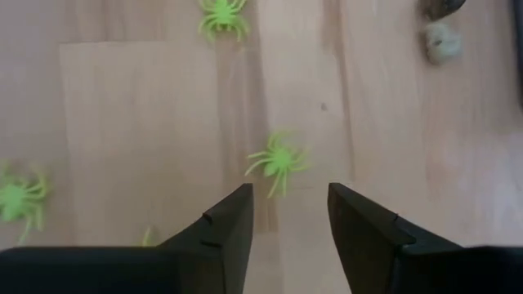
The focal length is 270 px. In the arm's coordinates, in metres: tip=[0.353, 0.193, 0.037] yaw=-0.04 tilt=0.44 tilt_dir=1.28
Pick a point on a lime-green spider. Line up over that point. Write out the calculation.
Lime-green spider: at (222, 19)
Spot straight below the gripper: (276, 186)
Offset right in the image ≈ -0.029 m
Offset up in the image ≈ 0.085 m
Image right, in the arm's axes = (cos(yaw), sin(yaw)) = (cos(-0.04), sin(-0.04)) = (0.999, -0.040)
Image up, in the arm's axes = (-sin(yaw), cos(yaw)) = (0.040, 0.999)
Move = offset right × image right + offset up × image up = -0.029 × (0.999, -0.040) + 0.085 × (0.040, 0.999) = (-0.026, 0.086) m
Target = tip + move = (0.353, 0.193) + (-0.026, 0.086) = (0.327, 0.279) m
Length of the move = √((-0.026)² + 0.086²) = 0.090 m
Lined up before the move (within 0.02 m)? 0.090 ≥ 0.02, so no
